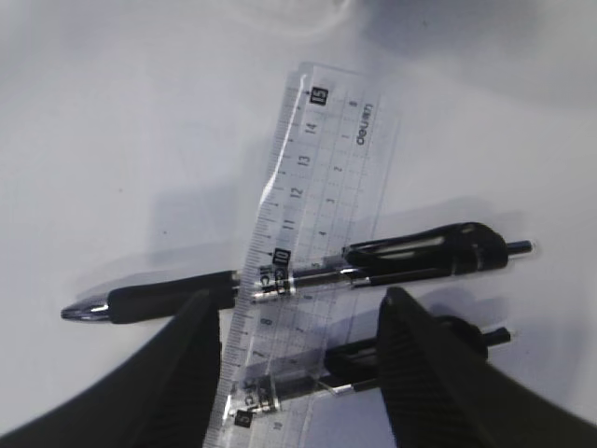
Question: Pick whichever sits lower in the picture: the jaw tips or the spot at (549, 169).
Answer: The jaw tips

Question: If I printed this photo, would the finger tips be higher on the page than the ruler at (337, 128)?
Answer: No

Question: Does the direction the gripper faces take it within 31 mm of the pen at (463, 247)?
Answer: No

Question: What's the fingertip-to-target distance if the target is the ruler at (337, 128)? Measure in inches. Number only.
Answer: 2.4

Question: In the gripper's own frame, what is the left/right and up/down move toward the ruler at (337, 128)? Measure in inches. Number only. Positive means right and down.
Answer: [0.6, -1.4]

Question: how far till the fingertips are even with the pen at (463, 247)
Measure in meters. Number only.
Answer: 0.024

